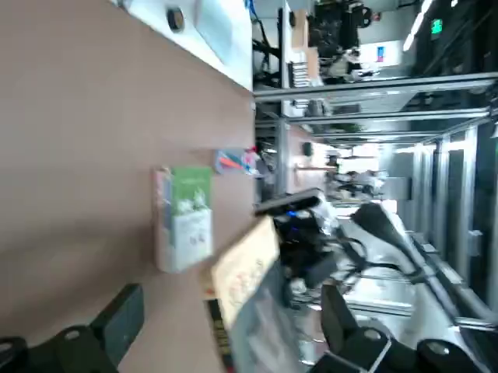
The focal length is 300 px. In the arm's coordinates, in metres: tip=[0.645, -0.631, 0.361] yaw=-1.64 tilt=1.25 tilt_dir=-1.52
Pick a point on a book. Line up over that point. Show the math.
Book: at (249, 303)
Spot straight below the gripper: left of the image
Gap right in the image: about 0.138 m
Gap up in the image: about -0.064 m
Image right, in the arm's axes = (cos(yaw), sin(yaw)) = (cos(-1.64), sin(-1.64)) = (-0.069, -0.998)
Image up, in the arm's axes = (-sin(yaw), cos(yaw)) = (0.998, -0.069)
Move = gap right * image right + gap up * image up = 0.138 * (-0.069, -0.998) + (-0.064) * (0.998, -0.069) = (-0.073, -0.133) m
New position = tip + move = (0.645, -0.631) + (-0.073, -0.133) = (0.572, -0.764) m
Length of the move = sqrt((-0.073)^2 + (-0.133)^2) = 0.152 m
Lined up before the move (within 0.02 m)? 0.152 >= 0.02, so no
